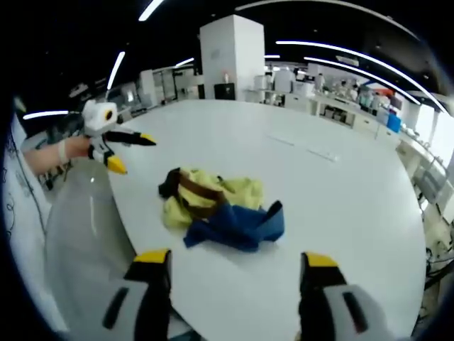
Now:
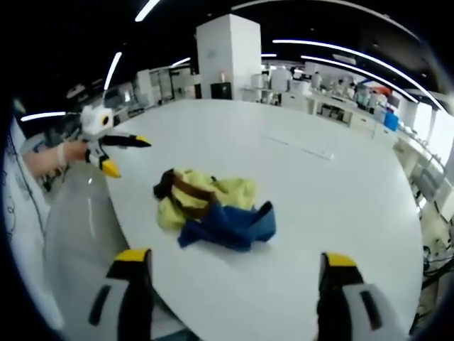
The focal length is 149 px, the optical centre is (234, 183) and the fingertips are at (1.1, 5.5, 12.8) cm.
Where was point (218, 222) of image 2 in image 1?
[227, 222]
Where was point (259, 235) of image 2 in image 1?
[268, 235]
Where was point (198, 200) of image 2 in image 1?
[205, 200]
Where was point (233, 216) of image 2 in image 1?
[242, 215]
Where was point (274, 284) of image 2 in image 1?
[281, 285]
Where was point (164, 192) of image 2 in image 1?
[169, 191]
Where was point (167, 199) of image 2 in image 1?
[173, 198]
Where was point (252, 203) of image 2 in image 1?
[260, 203]
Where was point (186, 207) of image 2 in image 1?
[193, 207]
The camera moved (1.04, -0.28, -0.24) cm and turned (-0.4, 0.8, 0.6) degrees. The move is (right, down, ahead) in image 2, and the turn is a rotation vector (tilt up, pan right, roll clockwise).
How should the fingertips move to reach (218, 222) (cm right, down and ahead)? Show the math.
Same point in image 1: (227, 222)
Lens distortion: small
Corrected for the turn = (227, 222) rotated by (0.4, -0.8, -0.6) degrees = (225, 221)
Shift in x = 225 − 218 = 7 px, too small to triangulate
Estimated depth ≈ 22.1 cm
Right of the camera ≈ -2.3 cm
Down from the camera ≈ 6.0 cm
Offset = (right, down, depth) − fingertips = (-2.3, 6.0, 22.1) − (1.1, 5.5, 12.8) = (-3.4, 0.5, 9.3) cm
Between the fingers? no
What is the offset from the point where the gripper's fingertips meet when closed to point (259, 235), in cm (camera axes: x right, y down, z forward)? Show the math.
Same point in image 1: (268, 235)
Lens distortion: small
Corrected for the turn = (268, 235) rotated by (0.4, -0.8, -0.6) degrees = (266, 233)
Shift in x = 266 − 259 = 7 px, too small to triangulate
Estimated depth ≈ 21.8 cm
Right of the camera ≈ 4.0 cm
Down from the camera ≈ 8.1 cm
Offset = (right, down, depth) − fingertips = (4.0, 8.1, 21.8) − (1.1, 5.5, 12.8) = (2.9, 2.6, 9.0) cm
Between the fingers? no
